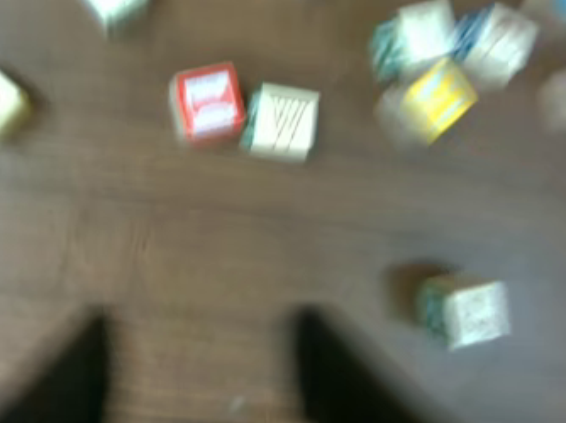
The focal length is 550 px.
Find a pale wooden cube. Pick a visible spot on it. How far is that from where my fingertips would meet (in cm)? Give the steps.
Where the fingertips would meet: pixel (207, 330), depth ≈ 9.5 cm
Pale wooden cube: pixel (283, 107), depth ≈ 29.2 cm
Ahead = object depth − fingertip depth = 29.2 − 9.5 = 19.7 cm
Right of the fingertips ≈ 3.8 cm
Down from the fingertips ≈ -4.9 cm
Distance = √(ahead² + right² + down²) = √(19.7² + 3.8² + (-4.9)²) = 20.7 cm
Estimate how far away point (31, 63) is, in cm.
29.7
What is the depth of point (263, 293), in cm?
31.2
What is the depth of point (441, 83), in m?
0.310
